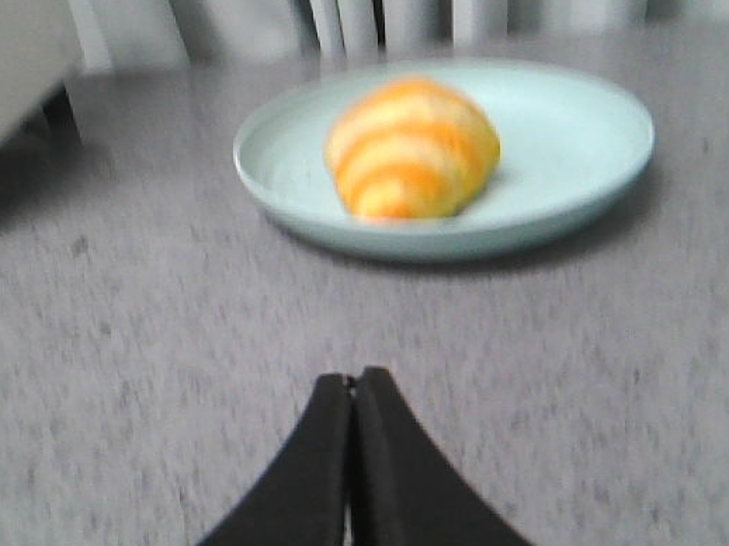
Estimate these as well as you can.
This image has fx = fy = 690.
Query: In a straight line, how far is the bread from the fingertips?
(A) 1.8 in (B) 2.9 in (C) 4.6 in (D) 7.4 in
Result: D
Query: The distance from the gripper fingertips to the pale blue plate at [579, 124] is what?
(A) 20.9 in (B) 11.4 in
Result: B
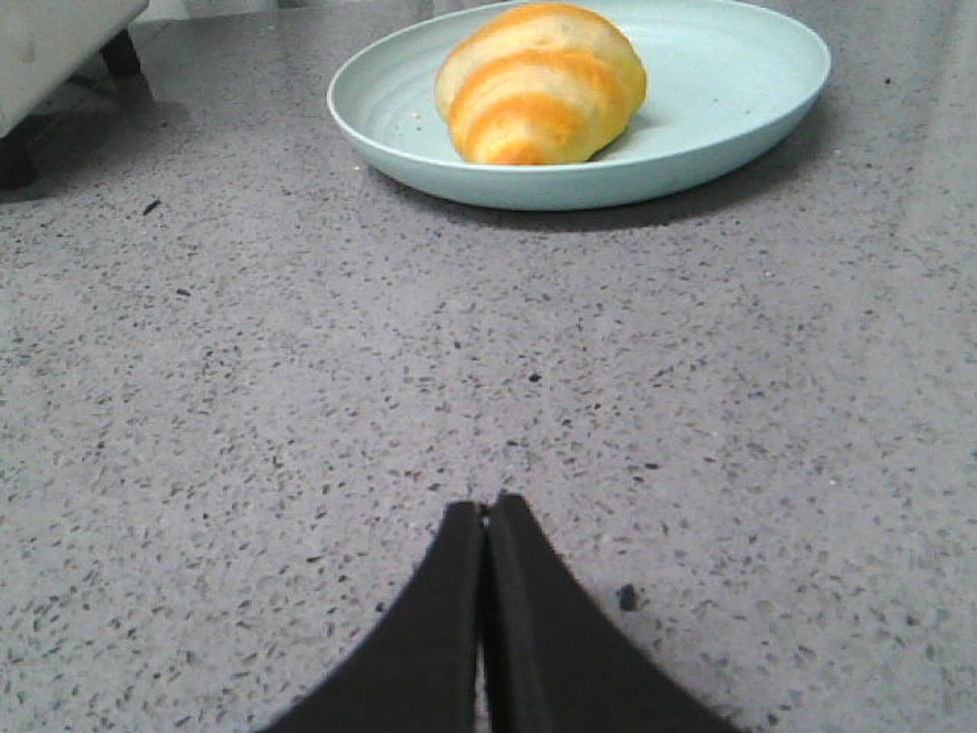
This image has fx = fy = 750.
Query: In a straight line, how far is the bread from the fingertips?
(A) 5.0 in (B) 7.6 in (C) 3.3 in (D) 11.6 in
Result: B
